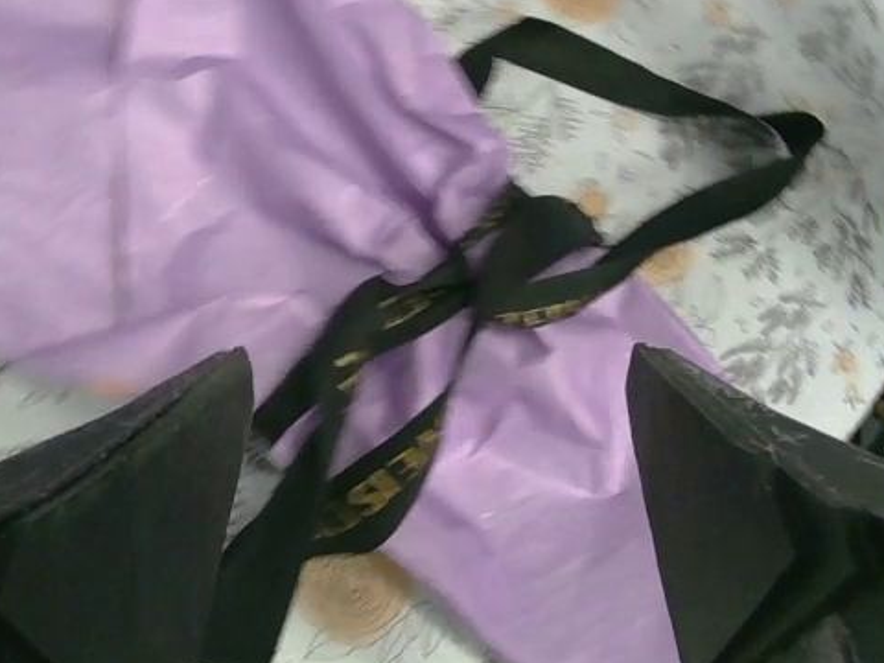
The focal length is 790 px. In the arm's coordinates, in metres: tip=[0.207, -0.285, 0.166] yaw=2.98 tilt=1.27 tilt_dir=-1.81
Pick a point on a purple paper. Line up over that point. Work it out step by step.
Purple paper: at (104, 109)
Spot straight below the gripper: (361, 450)
Offset right in the picture ~ -0.093 m
Offset up in the picture ~ 0.111 m
Picture right, in the arm's axes = (cos(yaw), sin(yaw)) = (cos(2.98), sin(2.98)) = (-0.987, 0.161)
Picture up, in the arm's axes = (-sin(yaw), cos(yaw)) = (-0.161, -0.987)
Move = offset right * picture right + offset up * picture up = -0.093 * (-0.987, 0.161) + 0.111 * (-0.161, -0.987) = (0.074, -0.125) m
Target = tip + move = (0.207, -0.285) + (0.074, -0.125) = (0.281, -0.410) m
Distance to move = sqrt(0.074**2 + (-0.125)**2) = 0.145 m
Lined up to begin with (within 0.02 m)? 0.145 >= 0.02, so no
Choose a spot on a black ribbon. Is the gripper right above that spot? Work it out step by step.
Black ribbon: at (330, 516)
Spot straight below the gripper: (361, 450)
Offset right in the picture ~ -0.008 m
Offset up in the picture ~ -0.019 m
Picture right, in the arm's axes = (cos(yaw), sin(yaw)) = (cos(2.98), sin(2.98)) = (-0.987, 0.161)
Picture up, in the arm's axes = (-sin(yaw), cos(yaw)) = (-0.161, -0.987)
Move = offset right * picture right + offset up * picture up = -0.008 * (-0.987, 0.161) + (-0.019) * (-0.161, -0.987) = (0.011, 0.017) m
Target = tip + move = (0.207, -0.285) + (0.011, 0.017) = (0.218, -0.268) m
Distance to move = sqrt(0.011**2 + 0.017**2) = 0.02025 m
Lined up (within 0.02 m)? 0.02025 >= 0.02, so no
